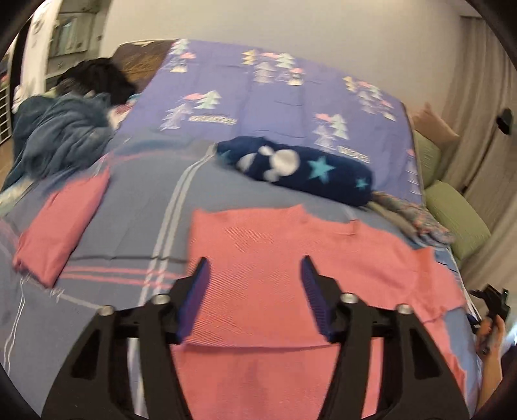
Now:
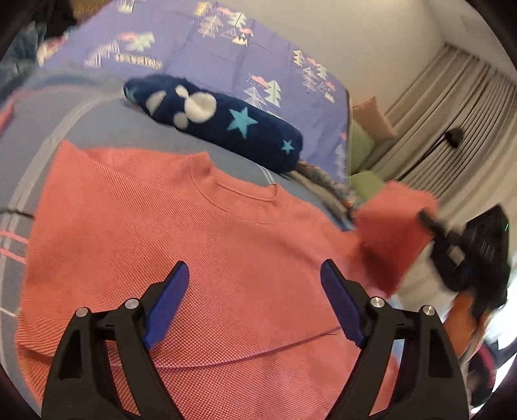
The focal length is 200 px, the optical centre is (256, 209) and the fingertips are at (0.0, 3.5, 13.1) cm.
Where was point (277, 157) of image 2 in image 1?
[354, 194]
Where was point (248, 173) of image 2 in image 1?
[333, 213]
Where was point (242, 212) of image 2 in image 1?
[330, 247]
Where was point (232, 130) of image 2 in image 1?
[314, 178]
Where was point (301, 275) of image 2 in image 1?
[378, 292]
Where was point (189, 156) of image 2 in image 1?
[289, 210]
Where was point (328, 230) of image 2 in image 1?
[401, 251]
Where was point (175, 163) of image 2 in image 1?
[279, 217]
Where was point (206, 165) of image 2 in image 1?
[303, 215]
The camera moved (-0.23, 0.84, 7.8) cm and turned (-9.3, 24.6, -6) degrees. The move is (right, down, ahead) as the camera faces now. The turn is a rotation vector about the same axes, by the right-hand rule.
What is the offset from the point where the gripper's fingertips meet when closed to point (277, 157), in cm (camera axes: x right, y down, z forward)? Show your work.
Same point in image 1: (354, 194)
Lens distortion: too large to triangulate
Depth by eye ≈ 35.4 cm
Right of the camera ≈ 3.8 cm
Down from the camera ≈ -9.5 cm
Offset = (right, down, depth) - fingertips = (3.8, -9.5, 35.4) - (0.0, 3.5, 13.1) = (3.8, -13.0, 22.3) cm
Between the fingers? no
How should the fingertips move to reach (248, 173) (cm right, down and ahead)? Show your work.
Same point in image 1: (333, 213)
Lens distortion: too large to triangulate
Depth by eye ≈ 28.3 cm
Right of the camera = (x - centre x) × depth / focal length = (248 - 256) × 28.3 / 200 = -1.1 cm
Down from the camera = (y - centre y) × depth / focal length = (173 - 209) × 28.3 / 200 = -5.1 cm
Offset = (right, down, depth) - fingertips = (-1.1, -5.1, 28.3) - (0.0, 3.5, 13.1) = (-1.1, -8.6, 15.2) cm
Between the fingers? no
